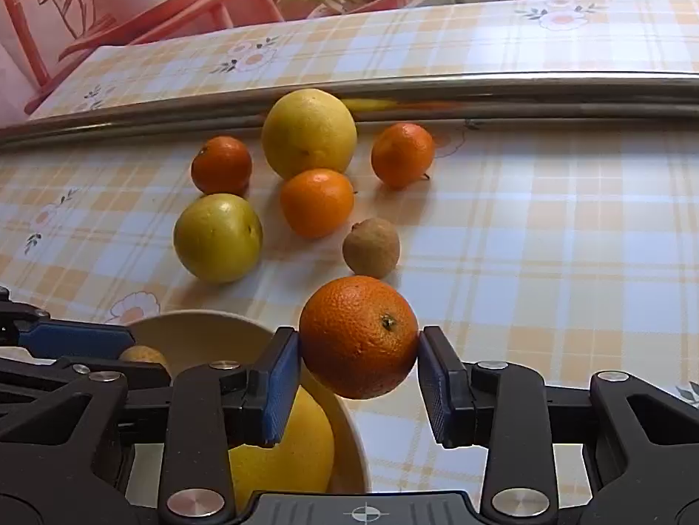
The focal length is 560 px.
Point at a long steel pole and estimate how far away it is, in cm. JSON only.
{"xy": [588, 95], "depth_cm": 28.9}
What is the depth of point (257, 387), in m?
0.10
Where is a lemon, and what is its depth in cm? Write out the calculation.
Position in the image: (308, 129)
Endpoints: (261, 138), (355, 126)
Size in pixels = sqrt((355 - 261)^2 + (138 - 126)^2) = 95 px
Physical size ≈ 5.4 cm
Distance from the camera = focal length * physical size / size in pixels = 560 * 5.4 / 95 = 31.8 cm
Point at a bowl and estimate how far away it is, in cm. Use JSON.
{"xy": [193, 336], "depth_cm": 24.9}
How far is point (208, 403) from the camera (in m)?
0.08
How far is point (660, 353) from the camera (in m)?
0.20
